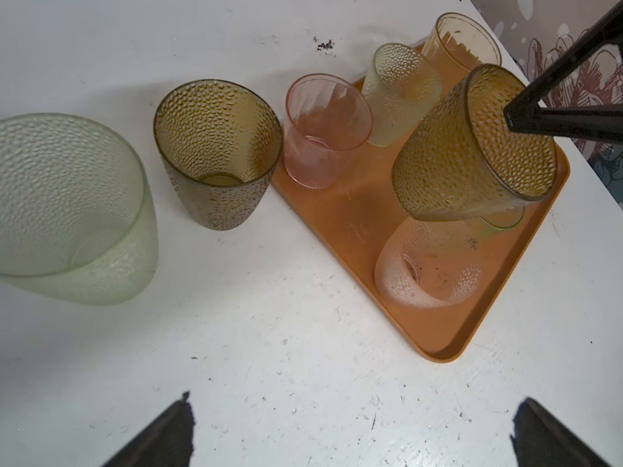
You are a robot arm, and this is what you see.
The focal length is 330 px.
Which direction, left or right, would the tall pale green dimpled tumbler at (37,205) need to go to end up on the other side of the dark brown dimpled plastic tumbler at (470,144) as seen by the camera?
Right

Starting from the centre of the picture, which direction leads toward the frosted cream dimpled tumbler at (428,271), right or left?
Right

If this were one lens of a stereo pair, which would show the smaller disparity between left and right images: the frosted cream dimpled tumbler at (428,271) or the dark brown dimpled plastic tumbler at (470,144)?
The frosted cream dimpled tumbler

To push the dark brown dimpled plastic tumbler at (470,144) off the farther of the photo's left and right edges, which side of it do I poke, left or right?
Right

If this were one lens of a stereo pair, which would show the smaller disparity between left and right images: the frosted cream dimpled tumbler at (428,271) or the dark brown dimpled plastic tumbler at (470,144)?
The frosted cream dimpled tumbler

To drag a selection box from the center of the frosted cream dimpled tumbler at (428,271) to the center of the dark brown dimpled plastic tumbler at (470,144) in top-origin pixel coordinates, would the y displacement be negative or positive?
Negative

